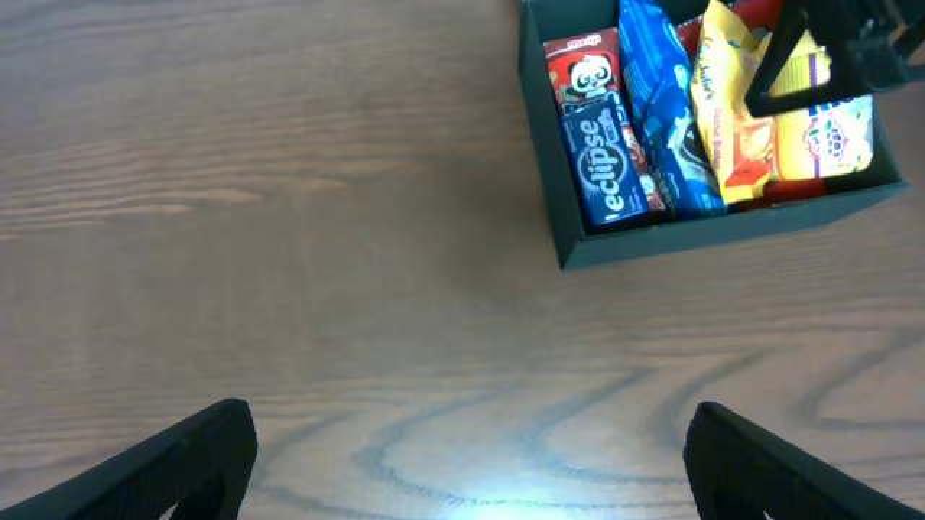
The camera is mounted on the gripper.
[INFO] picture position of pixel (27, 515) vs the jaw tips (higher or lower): lower
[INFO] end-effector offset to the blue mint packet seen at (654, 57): right by 128 mm, up by 57 mm, forward by 277 mm
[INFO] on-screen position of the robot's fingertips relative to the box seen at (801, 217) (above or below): below
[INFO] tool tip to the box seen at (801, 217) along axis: 215 mm
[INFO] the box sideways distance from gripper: right by 219 mm
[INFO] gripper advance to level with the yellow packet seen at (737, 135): 220 mm
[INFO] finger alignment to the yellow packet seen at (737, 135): right by 166 mm, up by 16 mm
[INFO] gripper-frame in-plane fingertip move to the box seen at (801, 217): right by 219 mm, down by 36 mm
